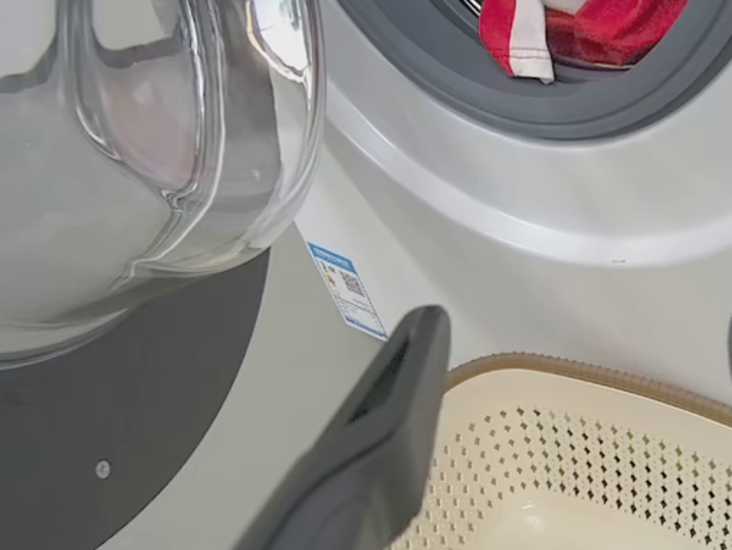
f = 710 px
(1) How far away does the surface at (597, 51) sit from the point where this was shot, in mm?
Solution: 414 mm from the camera.
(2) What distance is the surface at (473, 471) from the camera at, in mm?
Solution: 541 mm, roughly.
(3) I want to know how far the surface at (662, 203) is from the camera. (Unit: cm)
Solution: 36.9 cm from the camera.
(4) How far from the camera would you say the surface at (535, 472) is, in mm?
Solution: That's 553 mm.
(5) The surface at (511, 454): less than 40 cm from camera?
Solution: no
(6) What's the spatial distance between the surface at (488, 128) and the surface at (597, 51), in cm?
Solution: Best guess: 8.6 cm.
